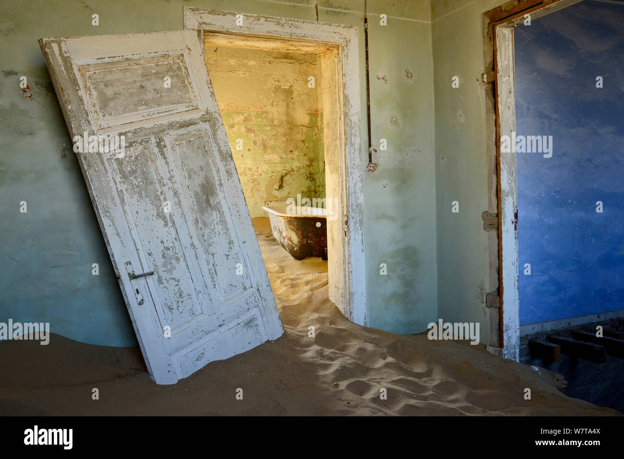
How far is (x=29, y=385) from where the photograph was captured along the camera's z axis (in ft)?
9.03

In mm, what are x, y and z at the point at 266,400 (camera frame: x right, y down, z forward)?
(-270, 1017, 2648)

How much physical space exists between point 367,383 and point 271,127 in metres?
7.00

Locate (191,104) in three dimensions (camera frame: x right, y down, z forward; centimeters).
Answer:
(-86, -89, 316)

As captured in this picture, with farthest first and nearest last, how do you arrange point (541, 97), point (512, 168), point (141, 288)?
point (541, 97)
point (512, 168)
point (141, 288)

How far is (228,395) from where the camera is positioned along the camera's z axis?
8.86 ft

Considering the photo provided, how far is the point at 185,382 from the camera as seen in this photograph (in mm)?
2869

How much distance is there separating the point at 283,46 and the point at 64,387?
2991 mm

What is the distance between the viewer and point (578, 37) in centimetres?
443

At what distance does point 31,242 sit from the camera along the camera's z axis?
3004 mm

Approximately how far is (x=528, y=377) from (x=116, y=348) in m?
3.02

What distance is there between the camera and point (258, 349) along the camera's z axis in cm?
325

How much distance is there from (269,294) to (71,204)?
1530 millimetres

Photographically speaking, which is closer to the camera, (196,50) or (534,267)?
(196,50)

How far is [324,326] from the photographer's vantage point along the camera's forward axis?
3.75 meters

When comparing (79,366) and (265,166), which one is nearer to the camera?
(79,366)

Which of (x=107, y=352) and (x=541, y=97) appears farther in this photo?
(x=541, y=97)

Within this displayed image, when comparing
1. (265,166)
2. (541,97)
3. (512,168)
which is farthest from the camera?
(265,166)

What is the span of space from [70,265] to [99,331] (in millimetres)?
514

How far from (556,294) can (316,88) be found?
6663mm

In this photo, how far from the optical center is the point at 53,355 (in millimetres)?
2957

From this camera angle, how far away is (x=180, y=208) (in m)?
3.04

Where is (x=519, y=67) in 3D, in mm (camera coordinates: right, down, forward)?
(1959, -1534, 4207)
